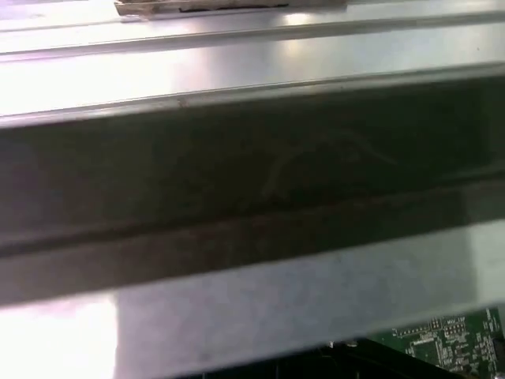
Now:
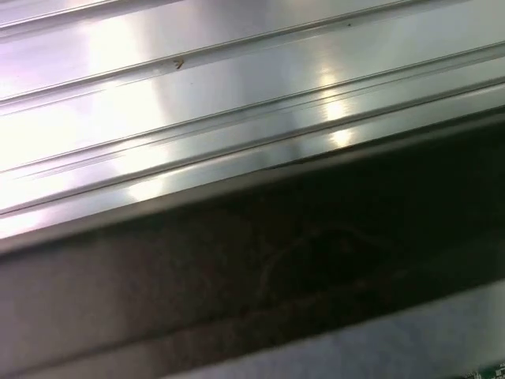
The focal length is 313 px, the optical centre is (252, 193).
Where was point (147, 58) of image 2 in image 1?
[153, 93]
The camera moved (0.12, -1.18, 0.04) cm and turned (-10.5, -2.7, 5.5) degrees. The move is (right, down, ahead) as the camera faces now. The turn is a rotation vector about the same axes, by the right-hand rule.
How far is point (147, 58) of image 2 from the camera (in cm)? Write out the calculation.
In image 1: (153, 93)
Lens distortion: small
With the camera's turn undone = (153, 93) rotated by (10.5, 2.7, -5.5) degrees = (150, 38)
Shift in y = 38 − 58 = -20 px
Pixels from centre = 38 − 193 = -155 px
Depth = (focal length × move down − pixels from centre × move ahead) / shift = (313 × (-1.18) − (-155) × 0.04) / (-20) = (-369.34 − (-6.2)) / (-20) = -363.14 / (-20) = 18.2 cm
